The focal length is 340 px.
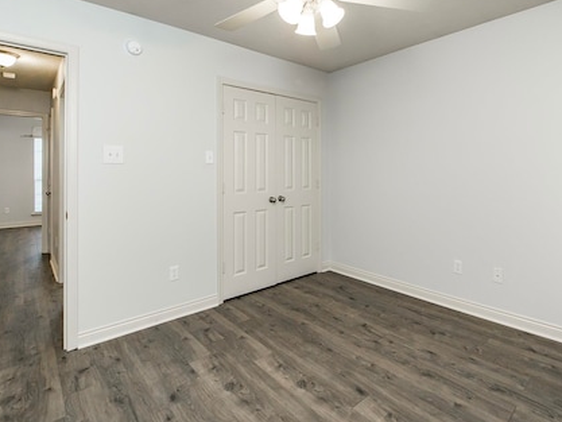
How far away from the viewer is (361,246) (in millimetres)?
3740

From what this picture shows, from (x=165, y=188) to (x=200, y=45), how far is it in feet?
4.18

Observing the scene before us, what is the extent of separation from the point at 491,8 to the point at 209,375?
3.13 m

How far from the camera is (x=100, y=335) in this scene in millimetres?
2640

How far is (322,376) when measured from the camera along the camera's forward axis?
2085mm

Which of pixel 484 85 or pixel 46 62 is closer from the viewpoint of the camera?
pixel 484 85

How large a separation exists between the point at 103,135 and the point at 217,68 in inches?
44.8

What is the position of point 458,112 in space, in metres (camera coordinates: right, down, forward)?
(1.54, -0.85, 2.73)

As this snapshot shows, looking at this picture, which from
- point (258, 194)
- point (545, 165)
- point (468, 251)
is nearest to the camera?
point (545, 165)

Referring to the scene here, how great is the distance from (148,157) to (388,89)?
7.64ft

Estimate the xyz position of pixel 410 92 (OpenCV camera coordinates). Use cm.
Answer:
(125, -115, 308)

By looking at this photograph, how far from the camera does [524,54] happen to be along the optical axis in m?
2.29

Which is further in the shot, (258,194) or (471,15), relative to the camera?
(258,194)

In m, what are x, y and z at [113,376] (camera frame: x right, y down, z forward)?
(-0.97, 0.96, 2.21)

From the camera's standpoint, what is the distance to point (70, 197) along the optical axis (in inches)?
97.0

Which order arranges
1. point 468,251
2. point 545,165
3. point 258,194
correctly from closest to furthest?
point 545,165 < point 468,251 < point 258,194

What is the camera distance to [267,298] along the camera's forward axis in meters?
3.34

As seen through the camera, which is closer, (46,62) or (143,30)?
(143,30)

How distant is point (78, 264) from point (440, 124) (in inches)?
120

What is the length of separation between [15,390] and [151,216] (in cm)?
125

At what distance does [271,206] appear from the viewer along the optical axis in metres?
3.60

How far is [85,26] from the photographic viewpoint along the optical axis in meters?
2.41

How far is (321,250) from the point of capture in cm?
407
